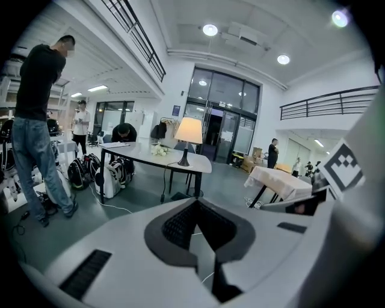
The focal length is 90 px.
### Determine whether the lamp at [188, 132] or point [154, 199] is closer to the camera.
The lamp at [188, 132] is in front.

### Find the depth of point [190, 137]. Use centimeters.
It's 63.1 cm away.

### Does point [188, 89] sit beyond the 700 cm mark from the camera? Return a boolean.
False

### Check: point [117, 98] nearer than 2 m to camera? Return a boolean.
False

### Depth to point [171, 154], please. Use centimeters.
About 98.0 cm.

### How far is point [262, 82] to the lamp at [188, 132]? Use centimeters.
The distance is about 558.5 cm.

